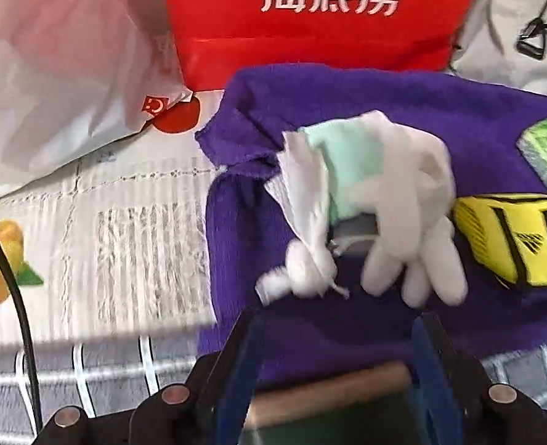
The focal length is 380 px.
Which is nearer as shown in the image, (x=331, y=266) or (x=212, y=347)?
(x=212, y=347)

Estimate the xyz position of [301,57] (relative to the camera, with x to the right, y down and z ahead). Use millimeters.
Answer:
(18, -127, 271)

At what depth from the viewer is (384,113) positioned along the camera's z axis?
0.275 metres

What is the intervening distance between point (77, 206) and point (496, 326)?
294 millimetres

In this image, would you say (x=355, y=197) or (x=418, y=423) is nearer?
(x=418, y=423)

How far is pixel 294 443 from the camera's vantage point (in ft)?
0.433

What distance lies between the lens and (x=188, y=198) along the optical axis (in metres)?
0.254

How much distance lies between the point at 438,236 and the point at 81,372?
21.7 centimetres

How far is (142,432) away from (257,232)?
6.18 inches

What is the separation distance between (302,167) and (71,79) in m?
0.152

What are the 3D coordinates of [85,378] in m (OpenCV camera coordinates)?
(-0.109, 0.085, 0.181)

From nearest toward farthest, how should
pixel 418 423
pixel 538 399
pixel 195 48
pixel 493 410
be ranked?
pixel 493 410
pixel 418 423
pixel 538 399
pixel 195 48

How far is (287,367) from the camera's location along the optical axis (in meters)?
0.156

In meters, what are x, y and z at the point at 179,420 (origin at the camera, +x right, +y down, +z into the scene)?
(-0.022, 0.042, 0.072)

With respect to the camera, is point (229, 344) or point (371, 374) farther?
point (371, 374)

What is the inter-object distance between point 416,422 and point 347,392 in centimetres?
3.4

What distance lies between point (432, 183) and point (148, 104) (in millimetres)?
218

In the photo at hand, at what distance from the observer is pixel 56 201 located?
25.0 cm

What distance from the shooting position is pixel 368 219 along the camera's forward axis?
0.737ft

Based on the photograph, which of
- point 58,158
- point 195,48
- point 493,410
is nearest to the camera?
point 493,410

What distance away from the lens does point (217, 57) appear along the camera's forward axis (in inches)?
10.65

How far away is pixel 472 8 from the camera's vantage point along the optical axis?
0.855 feet

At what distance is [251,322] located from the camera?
0.110m
